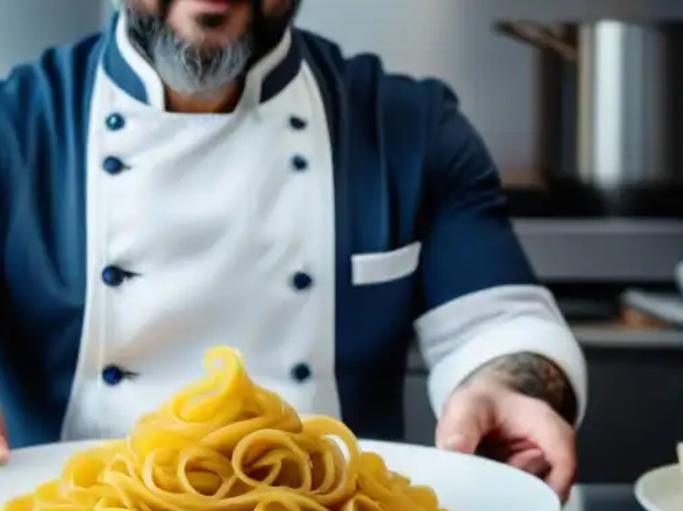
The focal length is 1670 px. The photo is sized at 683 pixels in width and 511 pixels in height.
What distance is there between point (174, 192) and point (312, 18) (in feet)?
5.26

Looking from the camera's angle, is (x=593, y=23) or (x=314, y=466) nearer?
(x=314, y=466)

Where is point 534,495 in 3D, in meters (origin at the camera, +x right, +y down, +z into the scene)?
(0.14, 0.17, 1.20)

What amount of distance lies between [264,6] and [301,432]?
0.82 metres

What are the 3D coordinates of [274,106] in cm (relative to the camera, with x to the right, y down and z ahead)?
(-8, -18, 196)

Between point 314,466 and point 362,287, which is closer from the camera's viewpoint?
point 314,466

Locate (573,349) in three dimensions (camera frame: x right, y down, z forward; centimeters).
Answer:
(24, 10, 174)

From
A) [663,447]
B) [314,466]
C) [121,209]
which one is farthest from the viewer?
[663,447]

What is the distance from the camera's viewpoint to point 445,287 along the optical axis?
1918mm

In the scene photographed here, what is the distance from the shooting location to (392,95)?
6.71 feet

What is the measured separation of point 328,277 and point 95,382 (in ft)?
0.95

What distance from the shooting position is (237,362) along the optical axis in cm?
114

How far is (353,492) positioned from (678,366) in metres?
1.67

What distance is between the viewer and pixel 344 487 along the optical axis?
43.2 inches

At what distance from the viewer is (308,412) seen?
1.87 m

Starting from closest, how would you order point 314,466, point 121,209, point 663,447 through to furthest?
point 314,466 → point 121,209 → point 663,447

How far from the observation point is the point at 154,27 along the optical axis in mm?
1849

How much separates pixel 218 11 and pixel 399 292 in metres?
0.39

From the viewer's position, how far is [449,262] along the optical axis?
1924 mm

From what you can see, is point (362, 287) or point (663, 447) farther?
point (663, 447)

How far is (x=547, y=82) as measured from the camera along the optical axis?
3.18 meters

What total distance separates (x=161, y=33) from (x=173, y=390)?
15.7 inches

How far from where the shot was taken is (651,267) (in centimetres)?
300
